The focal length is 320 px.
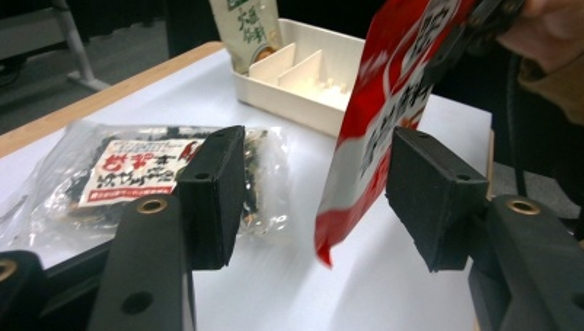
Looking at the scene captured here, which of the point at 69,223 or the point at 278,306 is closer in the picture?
the point at 278,306

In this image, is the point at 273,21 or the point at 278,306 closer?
the point at 278,306

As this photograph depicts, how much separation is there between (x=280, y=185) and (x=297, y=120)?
0.131 metres

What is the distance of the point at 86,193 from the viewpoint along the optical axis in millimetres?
306

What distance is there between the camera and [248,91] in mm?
459

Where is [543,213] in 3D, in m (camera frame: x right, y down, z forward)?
(0.055, 0.011, 0.068)

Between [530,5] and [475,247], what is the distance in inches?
8.74

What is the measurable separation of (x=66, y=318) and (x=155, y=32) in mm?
2767

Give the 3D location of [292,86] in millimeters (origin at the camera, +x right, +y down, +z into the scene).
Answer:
(0, -119, 479)

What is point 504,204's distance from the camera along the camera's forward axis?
0.069 m

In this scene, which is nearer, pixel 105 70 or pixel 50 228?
pixel 50 228

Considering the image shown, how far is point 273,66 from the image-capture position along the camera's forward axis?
19.29 inches

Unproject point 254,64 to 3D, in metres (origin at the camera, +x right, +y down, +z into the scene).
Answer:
(-0.054, -0.143, 0.452)

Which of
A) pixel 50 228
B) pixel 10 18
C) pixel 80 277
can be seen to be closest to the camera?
pixel 80 277

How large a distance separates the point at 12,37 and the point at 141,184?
66.00 inches

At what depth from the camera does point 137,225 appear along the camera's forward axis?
0.069 metres

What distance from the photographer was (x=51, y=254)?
0.277 metres

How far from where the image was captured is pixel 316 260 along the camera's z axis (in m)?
0.293

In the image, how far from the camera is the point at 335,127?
0.419 meters

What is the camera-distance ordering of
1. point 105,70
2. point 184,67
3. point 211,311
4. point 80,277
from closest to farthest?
point 80,277, point 211,311, point 184,67, point 105,70

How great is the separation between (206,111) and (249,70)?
0.286 ft

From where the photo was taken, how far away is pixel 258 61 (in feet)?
1.509

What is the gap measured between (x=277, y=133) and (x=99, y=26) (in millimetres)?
2329
